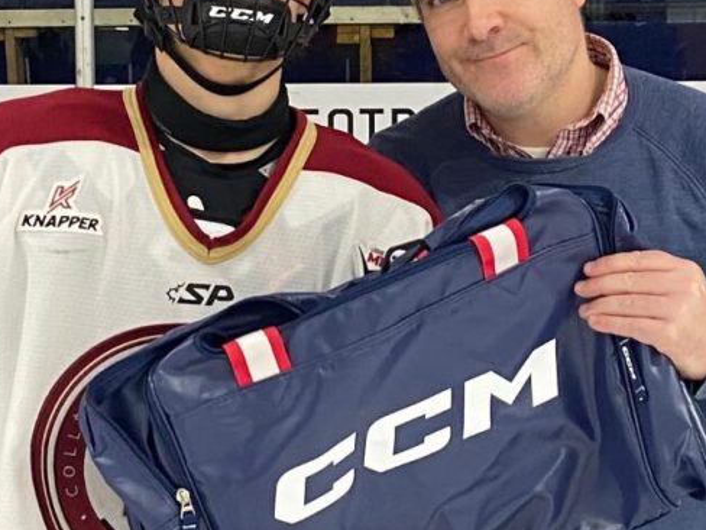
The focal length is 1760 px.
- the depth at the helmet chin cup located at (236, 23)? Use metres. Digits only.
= 1.664
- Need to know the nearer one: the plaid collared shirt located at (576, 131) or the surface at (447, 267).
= surface at (447, 267)
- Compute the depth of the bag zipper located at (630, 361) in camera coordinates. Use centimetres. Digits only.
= 165.2
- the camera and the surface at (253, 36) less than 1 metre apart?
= no
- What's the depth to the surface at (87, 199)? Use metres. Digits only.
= 1.674
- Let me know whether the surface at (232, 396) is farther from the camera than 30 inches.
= yes
